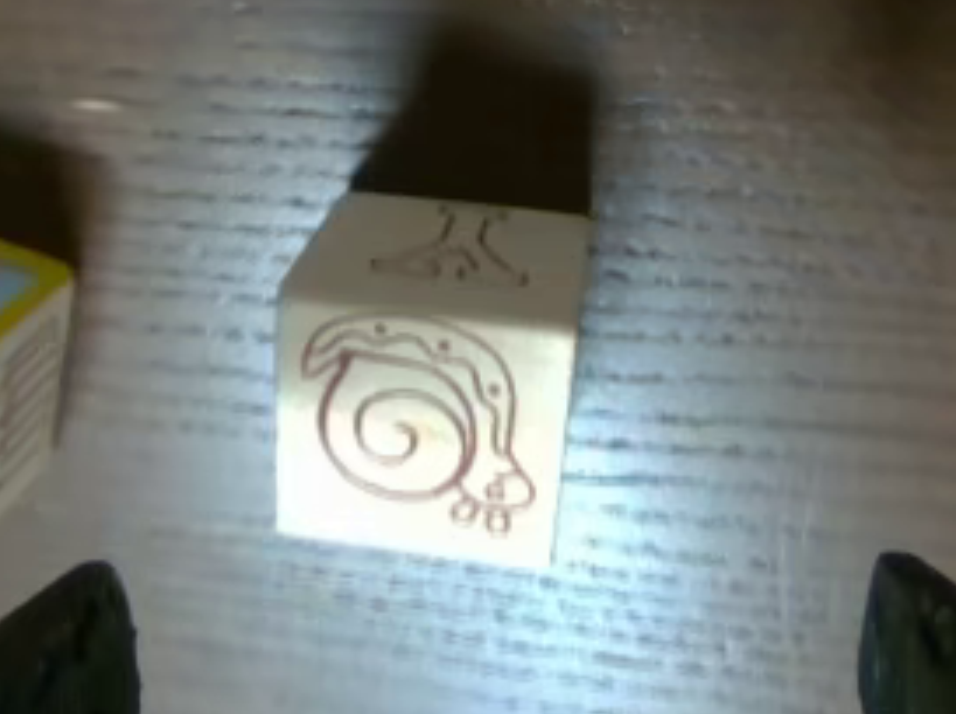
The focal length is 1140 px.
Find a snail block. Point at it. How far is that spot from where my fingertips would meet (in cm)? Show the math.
Where the fingertips would meet: pixel (474, 657), depth ≈ 9.5 cm
Snail block: pixel (428, 302), depth ≈ 11.3 cm
Forward = object depth - fingertip depth = 11.3 - 9.5 = 1.8 cm
Right of the fingertips ≈ -0.4 cm
Down from the fingertips ≈ -2.9 cm
Distance = sqrt(forward^2 + right^2 + down^2) = sqrt(1.8^2 + (-0.4)^2 + (-2.9)^2) = 3.4 cm
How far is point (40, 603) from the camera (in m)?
0.082
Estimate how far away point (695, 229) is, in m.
0.135
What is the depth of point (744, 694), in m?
0.159
